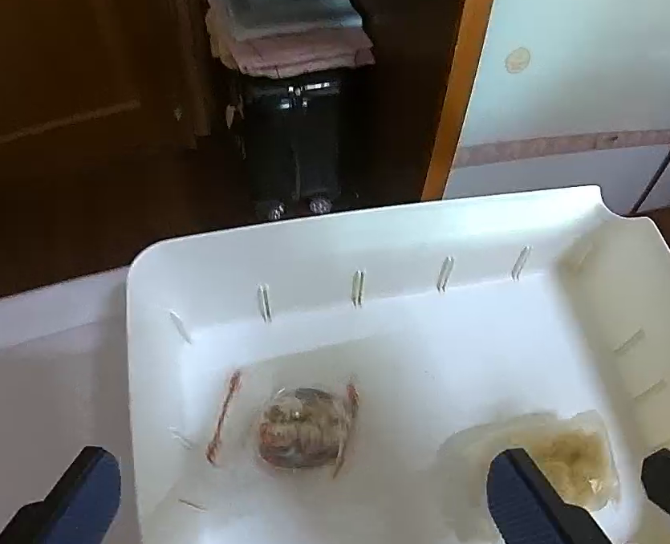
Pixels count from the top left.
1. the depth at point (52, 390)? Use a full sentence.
The distance from the camera to point (52, 390) is 11.1 inches.
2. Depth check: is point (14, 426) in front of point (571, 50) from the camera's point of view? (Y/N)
Y.
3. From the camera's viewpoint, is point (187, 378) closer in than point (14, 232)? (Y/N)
Y.
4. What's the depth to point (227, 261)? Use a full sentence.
The distance from the camera to point (227, 261) comes out to 10.2 inches.
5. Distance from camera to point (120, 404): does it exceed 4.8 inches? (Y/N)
Y.
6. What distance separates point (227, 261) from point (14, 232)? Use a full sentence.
Measured in 3D, the distance from point (227, 261) to point (14, 232) is 47.3 inches.
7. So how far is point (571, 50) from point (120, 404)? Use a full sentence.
The direct distance between point (571, 50) and point (120, 404) works out to 33.4 inches.
